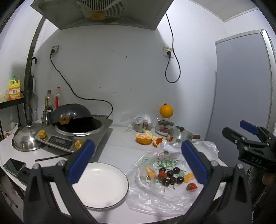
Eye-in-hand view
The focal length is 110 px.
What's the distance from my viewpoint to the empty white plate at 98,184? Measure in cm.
25 cm
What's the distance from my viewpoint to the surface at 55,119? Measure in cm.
44 cm
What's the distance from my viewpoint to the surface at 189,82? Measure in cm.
81 cm
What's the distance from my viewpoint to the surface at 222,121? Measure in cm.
54 cm
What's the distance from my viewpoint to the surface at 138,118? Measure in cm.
71 cm
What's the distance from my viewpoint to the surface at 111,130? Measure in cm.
71 cm
